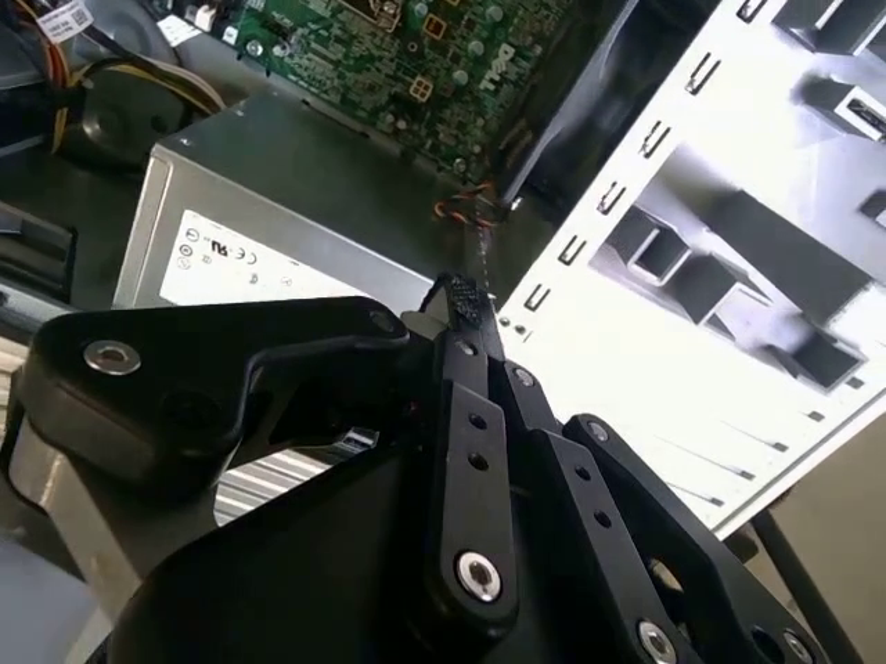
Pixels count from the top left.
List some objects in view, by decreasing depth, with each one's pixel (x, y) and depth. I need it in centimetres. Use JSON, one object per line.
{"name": "black yellow cable bundle", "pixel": [184, 85], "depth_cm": 31.3}
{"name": "green motherboard", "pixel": [442, 79], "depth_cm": 31.1}

